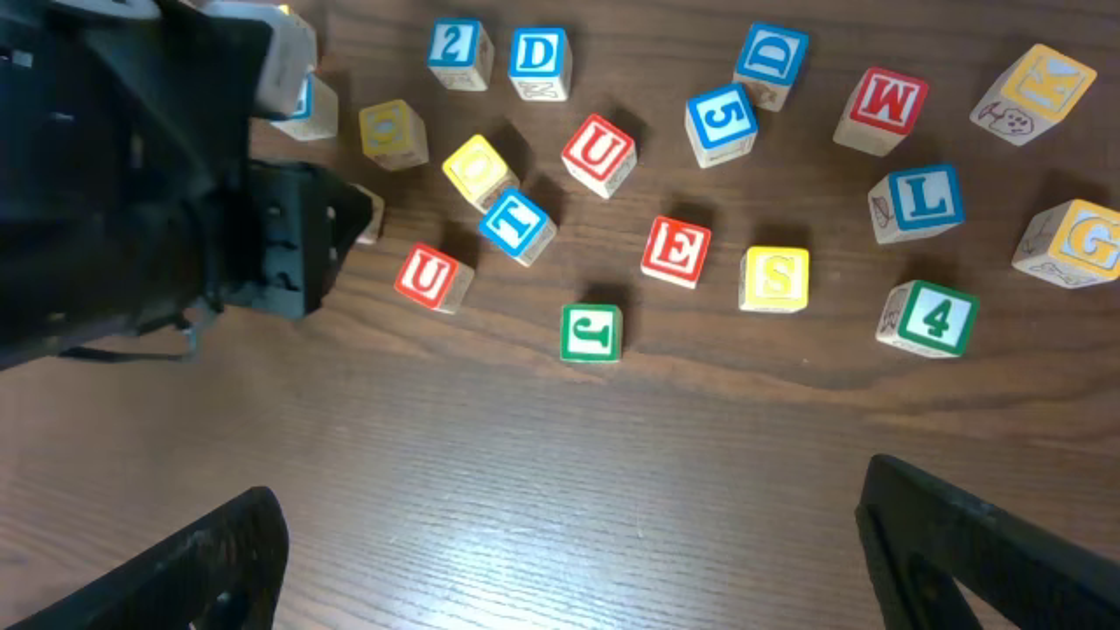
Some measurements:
Q1. Tapping the red-faced cube at [678, 242] on its left side as the camera sees it: will that move the red-faced cube at [678, 242] away from the green-faced cube at [928, 317]?
a: yes b: no
A1. b

Q2. In the horizontal range covered by the green-faced cube at [928, 317] and the red-faced cube at [678, 242], is the green-faced cube at [928, 317] at the left or right end?
a: left b: right
A2. b

